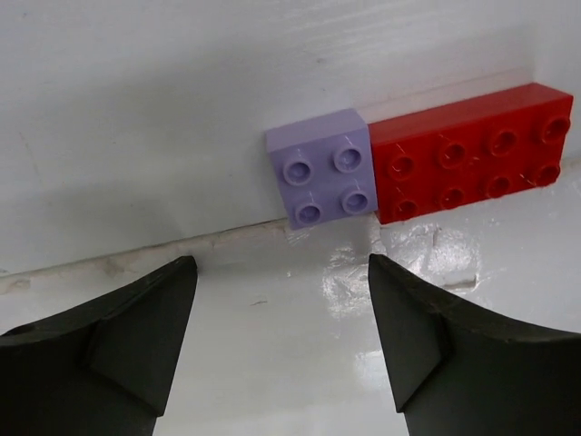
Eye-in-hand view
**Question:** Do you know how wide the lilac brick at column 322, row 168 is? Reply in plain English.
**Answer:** The true width of the lilac brick at column 322, row 168 is 3.1 centimetres.

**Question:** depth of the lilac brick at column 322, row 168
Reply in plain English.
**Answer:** The z-distance from the camera to the lilac brick at column 322, row 168 is 11.5 centimetres.

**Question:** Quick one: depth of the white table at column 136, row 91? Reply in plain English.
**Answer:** The white table at column 136, row 91 appears at a camera distance of 11.2 centimetres.

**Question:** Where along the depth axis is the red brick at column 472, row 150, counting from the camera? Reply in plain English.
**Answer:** From the viewpoint of this photo, the red brick at column 472, row 150 is 11.5 centimetres away.

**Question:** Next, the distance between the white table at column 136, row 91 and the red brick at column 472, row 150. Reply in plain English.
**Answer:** Measured point to point, the white table at column 136, row 91 and the red brick at column 472, row 150 are 11.0 centimetres apart.

